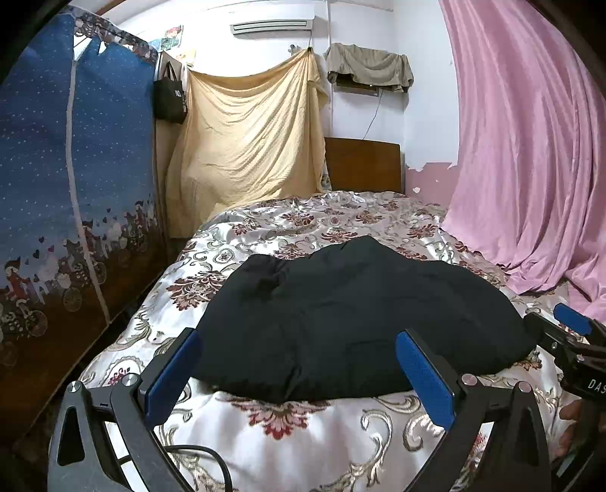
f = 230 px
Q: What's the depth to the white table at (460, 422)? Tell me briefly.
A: The camera can't see the white table from here.
Q: From where this photo was taken, how far away is pixel (100, 244)? Answer in a sentence.
A: In this image, the depth of pixel (100, 244) is roughly 26.1 inches.
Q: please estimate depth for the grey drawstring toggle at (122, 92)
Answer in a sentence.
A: I don't see the grey drawstring toggle anywhere in the frame.
